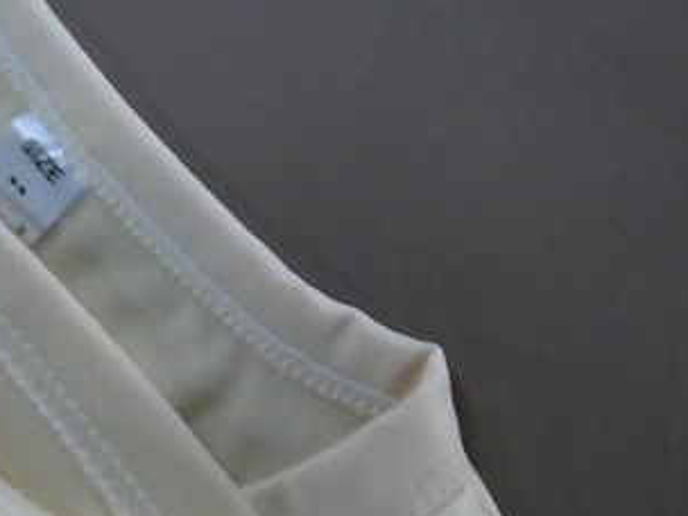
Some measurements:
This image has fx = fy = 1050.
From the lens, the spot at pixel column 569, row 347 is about 7.1in away.
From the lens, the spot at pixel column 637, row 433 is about 6.9in away.
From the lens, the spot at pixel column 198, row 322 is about 7.6in away.
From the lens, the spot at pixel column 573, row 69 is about 7.2in away.
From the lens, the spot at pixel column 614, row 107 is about 7.1in away.
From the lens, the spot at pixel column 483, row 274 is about 7.2in away.
